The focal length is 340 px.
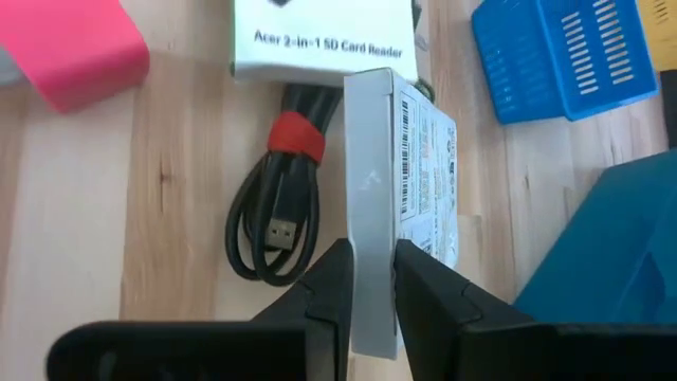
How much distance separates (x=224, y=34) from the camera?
0.573 feet

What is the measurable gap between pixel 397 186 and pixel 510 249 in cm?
20.3

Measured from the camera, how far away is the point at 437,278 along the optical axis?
7.7cm

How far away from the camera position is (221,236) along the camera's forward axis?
163 mm

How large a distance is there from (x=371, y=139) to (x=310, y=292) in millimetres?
49

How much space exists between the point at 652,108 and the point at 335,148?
0.456 metres

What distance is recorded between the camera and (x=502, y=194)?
0.266m

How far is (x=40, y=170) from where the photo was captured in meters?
0.133

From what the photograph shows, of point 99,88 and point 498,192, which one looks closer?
point 99,88

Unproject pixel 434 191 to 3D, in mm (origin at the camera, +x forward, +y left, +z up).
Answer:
(145, -40, 1)

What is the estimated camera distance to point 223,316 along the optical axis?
159 mm

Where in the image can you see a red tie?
(295,135)

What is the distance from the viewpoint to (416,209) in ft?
0.392

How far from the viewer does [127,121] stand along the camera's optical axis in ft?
0.490

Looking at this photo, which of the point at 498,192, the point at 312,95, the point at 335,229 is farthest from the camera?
the point at 498,192

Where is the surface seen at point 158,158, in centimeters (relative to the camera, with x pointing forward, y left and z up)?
(15.4, 8.1, 1.5)

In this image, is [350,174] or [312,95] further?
[312,95]

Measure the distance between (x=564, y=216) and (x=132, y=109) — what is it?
0.334 metres
